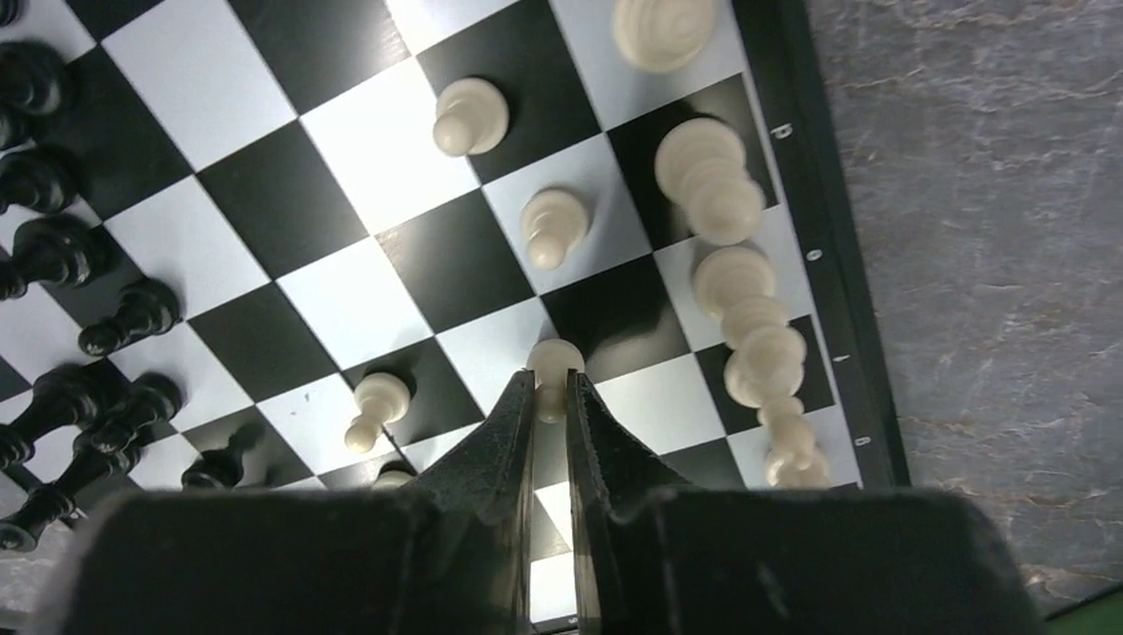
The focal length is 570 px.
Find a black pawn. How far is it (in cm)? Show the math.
Pixel: (146, 316)
Endpoints: (119, 297), (136, 342)
Size in pixels = √((136 − 119)² + (342 − 297)²) = 48 px
Physical size ≈ 1.3 cm
Distance from the camera = focal length × physical size ÷ size in pixels = 570 × 1.3 ÷ 48 = 15.4 cm
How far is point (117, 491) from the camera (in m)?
0.198
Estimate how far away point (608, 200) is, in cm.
13.6
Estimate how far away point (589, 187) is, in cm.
13.4
